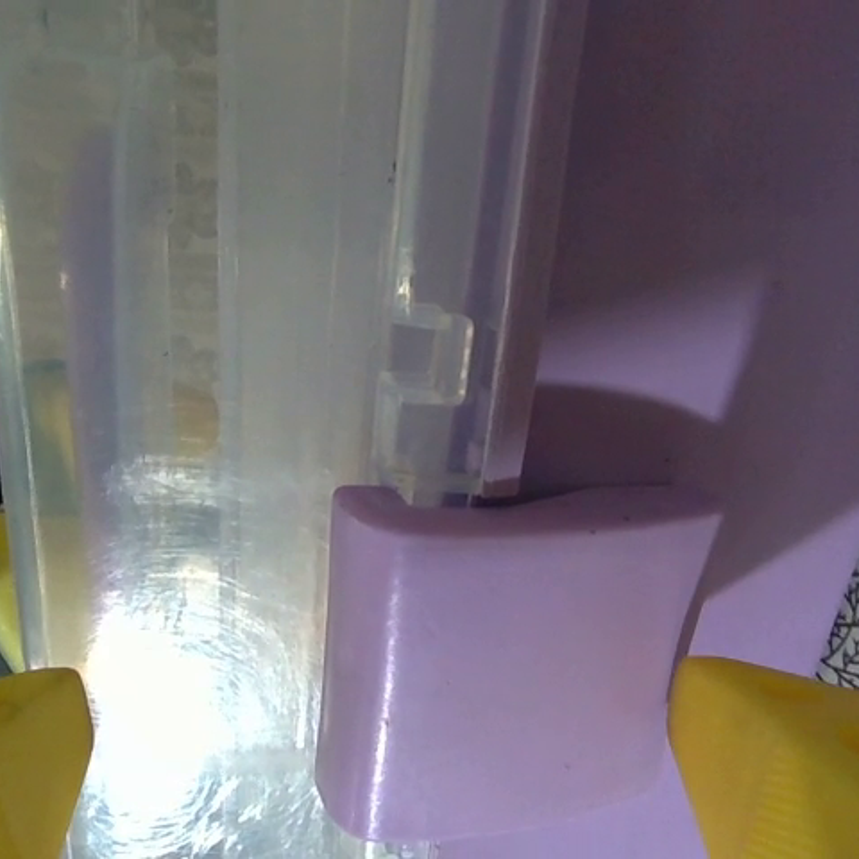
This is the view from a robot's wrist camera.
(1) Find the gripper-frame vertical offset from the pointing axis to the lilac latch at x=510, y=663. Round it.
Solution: 0.01 m up
